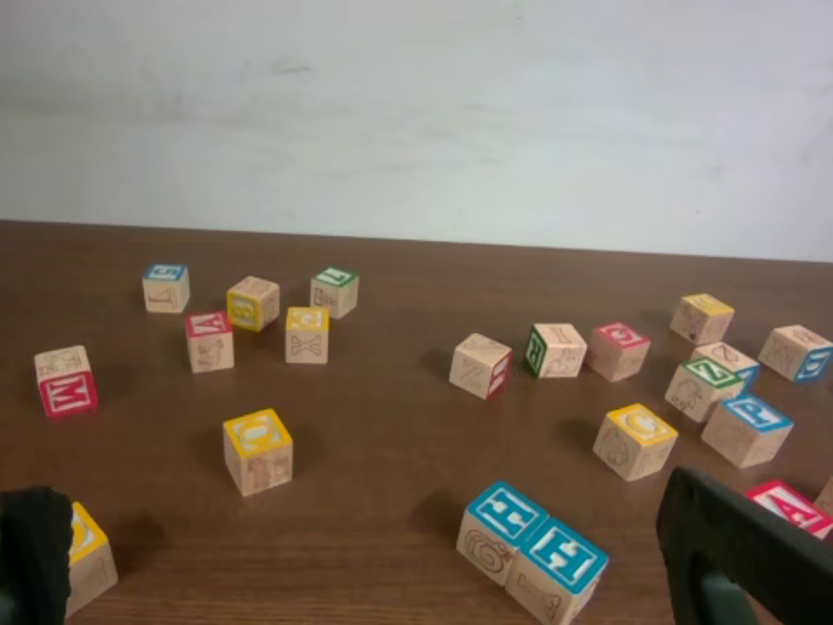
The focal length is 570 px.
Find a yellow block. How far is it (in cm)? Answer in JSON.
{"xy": [255, 431], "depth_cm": 31.1}
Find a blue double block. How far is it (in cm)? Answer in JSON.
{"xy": [557, 549], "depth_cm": 25.7}
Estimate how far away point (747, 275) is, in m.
0.611
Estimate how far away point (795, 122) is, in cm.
57.6
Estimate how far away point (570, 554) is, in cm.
25.5
